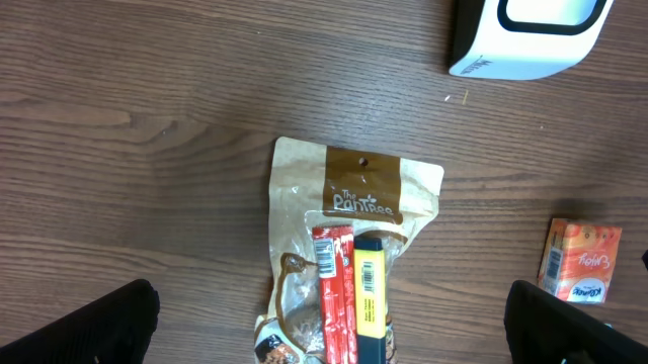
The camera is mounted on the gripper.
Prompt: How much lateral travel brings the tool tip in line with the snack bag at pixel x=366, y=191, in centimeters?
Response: right: 3.5 centimeters

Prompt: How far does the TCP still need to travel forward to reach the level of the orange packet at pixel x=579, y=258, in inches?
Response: about 6.5 inches

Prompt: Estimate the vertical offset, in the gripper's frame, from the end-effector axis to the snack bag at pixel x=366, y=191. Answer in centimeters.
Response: down: 5.8 centimeters

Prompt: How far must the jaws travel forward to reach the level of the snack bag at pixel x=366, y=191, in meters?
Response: about 0.177 meters

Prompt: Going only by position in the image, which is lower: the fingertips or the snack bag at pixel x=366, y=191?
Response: the fingertips

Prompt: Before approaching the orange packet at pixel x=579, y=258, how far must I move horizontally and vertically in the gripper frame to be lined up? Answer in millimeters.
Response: right: 232 millimeters, then down: 120 millimeters

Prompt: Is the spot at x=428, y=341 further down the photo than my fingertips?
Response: yes

